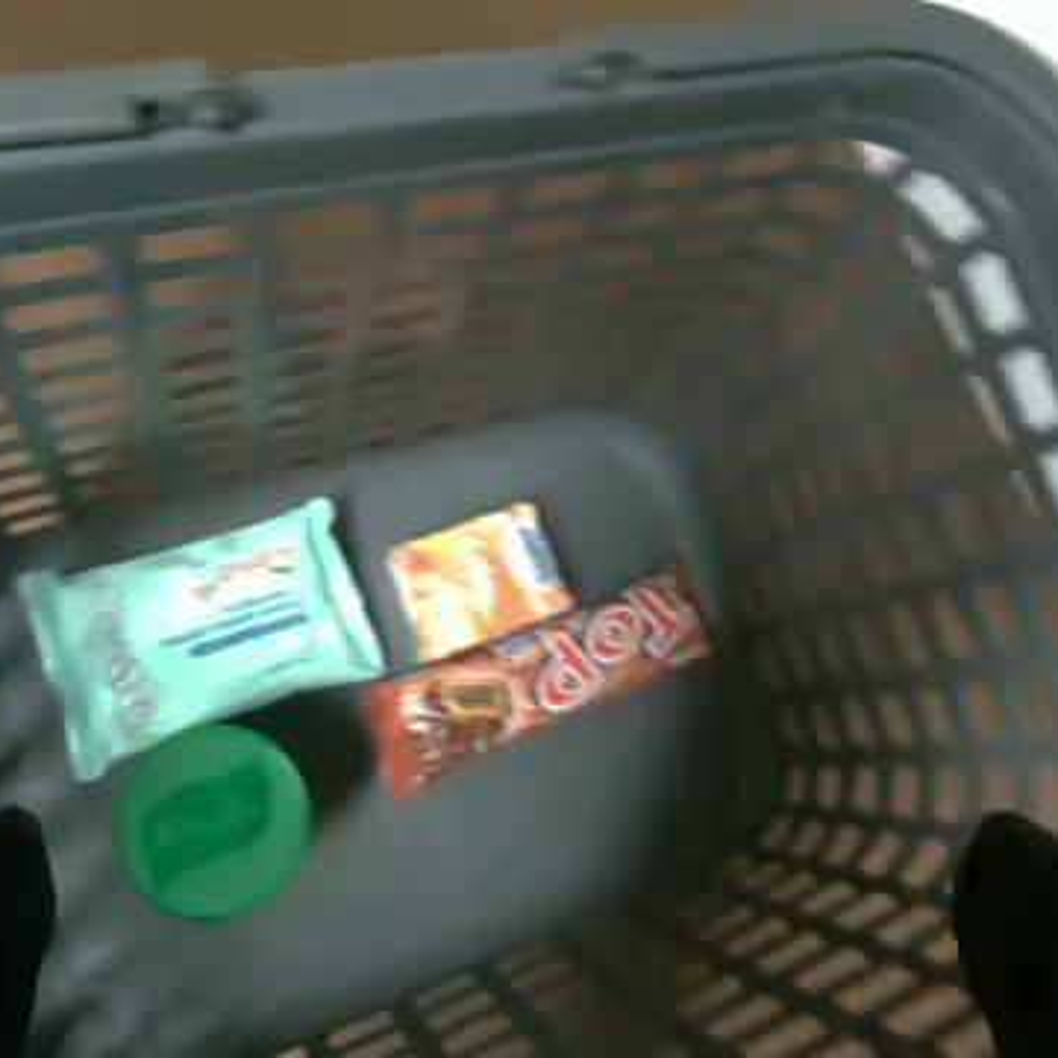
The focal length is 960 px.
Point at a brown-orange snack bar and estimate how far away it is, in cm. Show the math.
Position in the image: (589, 656)
Edges: (376, 746), (697, 616)
Span in pixels = √((697 − 376)² + (746 − 616)²) = 346 px
Actual span ≈ 16.9 cm
Depth = focal length × actual span / span in pixels = 960 × 16.9 / 346 = 46.9 cm
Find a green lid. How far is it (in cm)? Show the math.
Position in the image: (216, 806)
Edges: (214, 727), (214, 921)
Span in pixels = 921 − 727 = 194 px
Actual span ≈ 6.4 cm
Depth = focal length × actual span / span in pixels = 960 × 6.4 / 194 = 31.7 cm
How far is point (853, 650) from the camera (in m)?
0.41
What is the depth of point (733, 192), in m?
0.31
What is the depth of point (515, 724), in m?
0.43
